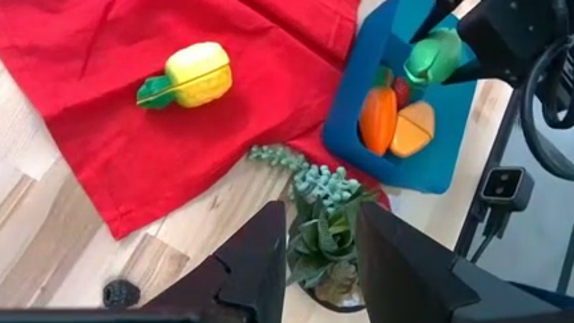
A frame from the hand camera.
**What is the depth value of point (x=1, y=75)?
Options: 12 inches | 23 inches**
12 inches

**How long would a straight line from point (x=92, y=116) to point (x=251, y=29) be?
Options: 3 inches | 6 inches**
6 inches

**Along the viewing direction, how far away is point (x=251, y=29)?
Options: 32 inches | 63 inches | 16 inches**
16 inches

**Of the two, point (x=60, y=271) and point (x=227, y=222), which is closest to the camera?
Options: point (x=60, y=271) | point (x=227, y=222)**
point (x=60, y=271)

**What's nearer the camera in this picture, point (x=241, y=182) or point (x=92, y=116)?
Options: point (x=241, y=182) | point (x=92, y=116)**
point (x=92, y=116)

**Can you tell how far point (x=261, y=198) is from the camera?
Options: 31 inches | 16 inches | 60 inches | 118 inches**
16 inches

**How far off is point (x=1, y=75) from point (x=261, y=198)?
Options: 9 inches | 6 inches**
9 inches

